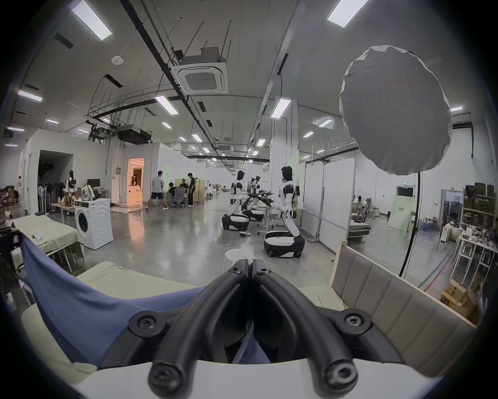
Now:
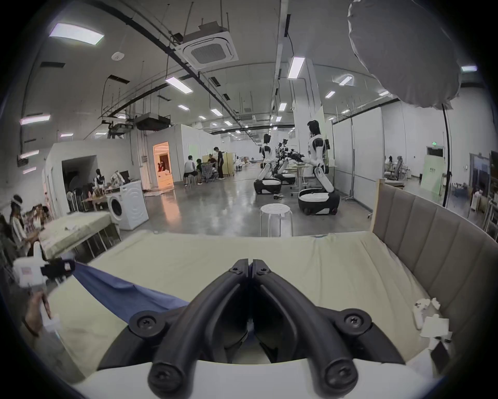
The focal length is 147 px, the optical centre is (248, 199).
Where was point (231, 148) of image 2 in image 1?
[205, 174]
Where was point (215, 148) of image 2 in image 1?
[189, 174]
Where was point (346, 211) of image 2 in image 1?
[311, 253]
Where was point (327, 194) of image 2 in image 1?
[292, 238]
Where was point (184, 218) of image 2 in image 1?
[149, 245]
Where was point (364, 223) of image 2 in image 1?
[326, 267]
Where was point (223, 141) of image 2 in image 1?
[198, 166]
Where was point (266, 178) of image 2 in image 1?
[235, 214]
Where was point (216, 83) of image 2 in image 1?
[203, 109]
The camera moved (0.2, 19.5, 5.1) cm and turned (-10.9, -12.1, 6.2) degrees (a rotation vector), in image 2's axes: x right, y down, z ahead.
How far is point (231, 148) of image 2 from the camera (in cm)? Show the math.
Match in image 1: (205, 174)
Lens distortion: small
With the camera's turn undone = (205, 174) rotated by (10.9, 12.1, -6.2) degrees = (232, 149)
Shift in x = 232 - 231 = 1 px, too small to triangulate
Depth: about 754.6 cm
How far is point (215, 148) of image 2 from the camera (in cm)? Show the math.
Match in image 1: (189, 174)
Lens distortion: small
With the camera's turn undone = (189, 174) rotated by (10.9, 12.1, -6.2) degrees = (217, 151)
Shift in y = 151 - 148 = 3 px, too small to triangulate
Depth: about 689.3 cm
